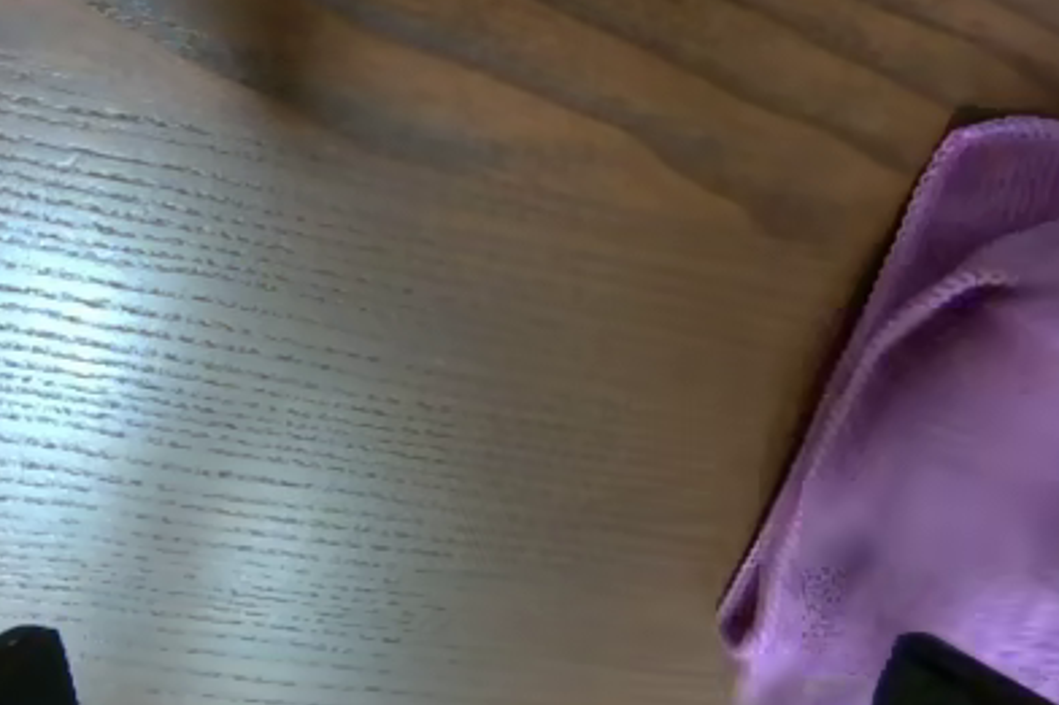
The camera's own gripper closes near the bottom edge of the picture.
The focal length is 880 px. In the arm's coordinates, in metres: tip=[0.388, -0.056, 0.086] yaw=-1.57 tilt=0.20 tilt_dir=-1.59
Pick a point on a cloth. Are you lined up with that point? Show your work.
Cloth: at (1052, 417)
Spot straight below the gripper: (367, 323)
Offset right in the picture ~ 0.171 m
Offset up in the picture ~ -0.035 m
Picture right, in the arm's axes = (cos(yaw), sin(yaw)) = (cos(-1.57), sin(-1.57)) = (0.001, -1.000)
Picture up, in the arm's axes = (-sin(yaw), cos(yaw)) = (1.000, 0.001)
Move = offset right * picture right + offset up * picture up = 0.171 * (0.001, -1.000) + (-0.035) * (1.000, 0.001) = (-0.035, -0.171) m
Goal = tip + move = (0.388, -0.056) + (-0.035, -0.171) = (0.353, -0.227) m
Length of the move = sqrt((-0.035)**2 + (-0.171)**2) = 0.175 m
Lined up (within 0.02 m)? 0.175 >= 0.02, so no
